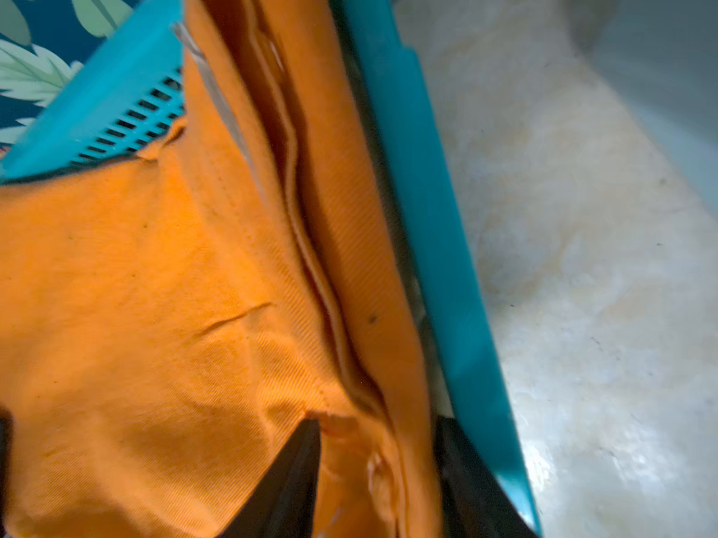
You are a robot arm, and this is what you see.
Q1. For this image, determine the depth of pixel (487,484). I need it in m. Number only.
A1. 0.07

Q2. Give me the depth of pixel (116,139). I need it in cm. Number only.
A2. 17

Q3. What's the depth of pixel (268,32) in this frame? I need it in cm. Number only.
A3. 8

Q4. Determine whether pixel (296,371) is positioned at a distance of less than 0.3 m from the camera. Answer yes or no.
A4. Yes

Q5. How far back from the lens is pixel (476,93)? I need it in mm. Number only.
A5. 171

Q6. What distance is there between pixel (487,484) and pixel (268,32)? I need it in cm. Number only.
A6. 12

